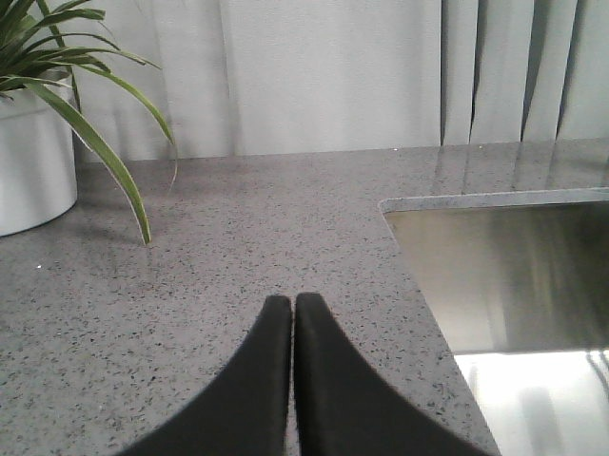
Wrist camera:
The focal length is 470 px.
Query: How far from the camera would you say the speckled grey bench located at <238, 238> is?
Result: Approx. 42.4 cm.
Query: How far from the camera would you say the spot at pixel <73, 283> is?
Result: Approx. 36.6 cm.
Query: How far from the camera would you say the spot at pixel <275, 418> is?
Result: Approx. 6.6 cm.
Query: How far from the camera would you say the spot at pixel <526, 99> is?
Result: Approx. 63.2 cm.
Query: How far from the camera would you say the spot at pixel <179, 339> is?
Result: Approx. 29.6 cm.
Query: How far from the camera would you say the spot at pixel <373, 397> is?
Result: Approx. 7.3 cm.
